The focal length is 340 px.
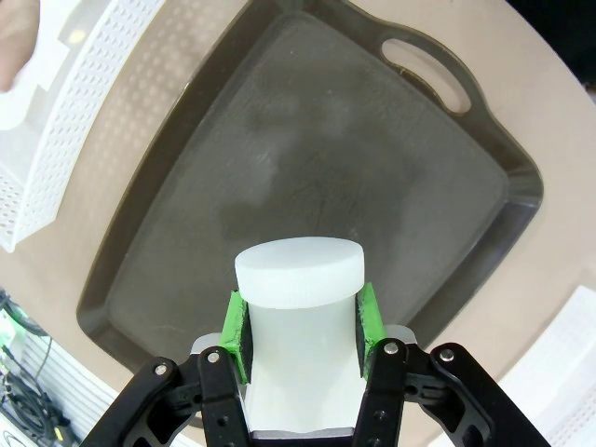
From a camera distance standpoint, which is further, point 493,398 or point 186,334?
point 186,334

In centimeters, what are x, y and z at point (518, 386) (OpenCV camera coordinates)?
(26.2, 18.3, 31.5)

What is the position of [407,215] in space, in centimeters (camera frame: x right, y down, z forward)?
(8.9, -1.4, 26.9)

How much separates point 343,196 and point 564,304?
0.923ft

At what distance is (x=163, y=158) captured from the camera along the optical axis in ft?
0.827

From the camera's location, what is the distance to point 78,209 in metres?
0.284

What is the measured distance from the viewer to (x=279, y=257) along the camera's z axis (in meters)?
0.131

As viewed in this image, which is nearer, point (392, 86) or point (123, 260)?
point (392, 86)

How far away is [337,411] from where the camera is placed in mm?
127

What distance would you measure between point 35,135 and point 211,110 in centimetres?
20.8

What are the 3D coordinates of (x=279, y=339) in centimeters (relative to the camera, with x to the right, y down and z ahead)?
(-0.7, 3.9, 12.1)

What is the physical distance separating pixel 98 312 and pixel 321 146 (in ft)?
0.892

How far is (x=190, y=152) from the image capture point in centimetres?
26.1

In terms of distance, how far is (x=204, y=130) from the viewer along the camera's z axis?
25.6 centimetres

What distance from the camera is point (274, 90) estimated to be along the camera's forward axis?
24.8 centimetres

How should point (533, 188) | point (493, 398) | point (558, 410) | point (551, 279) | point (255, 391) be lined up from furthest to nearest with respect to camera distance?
point (558, 410) > point (551, 279) > point (533, 188) > point (255, 391) > point (493, 398)

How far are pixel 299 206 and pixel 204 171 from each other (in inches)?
3.26

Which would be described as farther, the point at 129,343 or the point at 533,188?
the point at 129,343

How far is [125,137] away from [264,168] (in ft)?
0.427

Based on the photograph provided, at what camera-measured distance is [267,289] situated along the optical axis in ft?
0.392

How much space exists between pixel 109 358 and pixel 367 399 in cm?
35.9

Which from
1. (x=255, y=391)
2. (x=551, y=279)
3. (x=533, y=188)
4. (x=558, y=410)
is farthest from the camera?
(x=558, y=410)

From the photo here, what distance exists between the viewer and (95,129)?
263 mm
